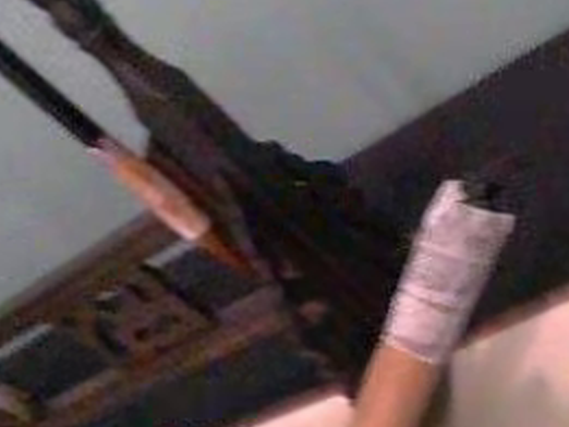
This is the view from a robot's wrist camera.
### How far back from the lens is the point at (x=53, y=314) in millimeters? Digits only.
302

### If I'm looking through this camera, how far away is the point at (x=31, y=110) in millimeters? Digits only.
471

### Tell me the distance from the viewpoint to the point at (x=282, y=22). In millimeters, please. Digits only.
408

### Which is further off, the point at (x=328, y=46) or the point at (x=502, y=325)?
point at (x=328, y=46)

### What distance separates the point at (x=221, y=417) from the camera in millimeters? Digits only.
369

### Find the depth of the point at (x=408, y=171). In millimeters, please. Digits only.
394

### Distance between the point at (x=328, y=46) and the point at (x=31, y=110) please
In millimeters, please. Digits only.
166

